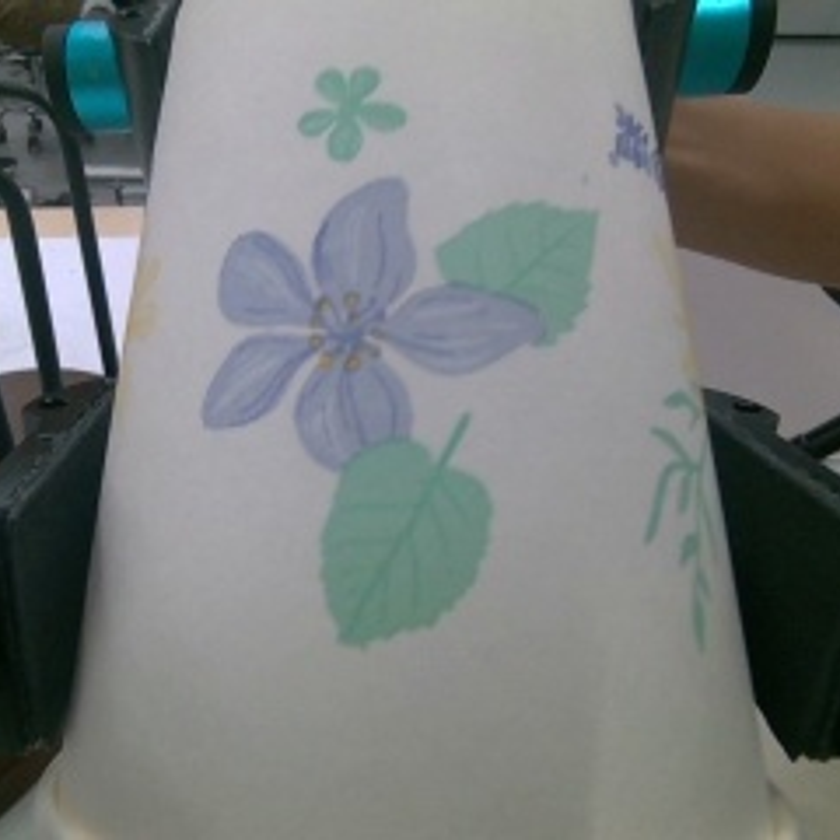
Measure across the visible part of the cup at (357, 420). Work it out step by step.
True size ≈ 5.7 cm
Opposite edges: (113, 420), (705, 420)
Size in the image = 705 − 113 = 592 px
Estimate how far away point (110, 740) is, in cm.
6.8
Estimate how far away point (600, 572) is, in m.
0.063
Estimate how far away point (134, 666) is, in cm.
6.7
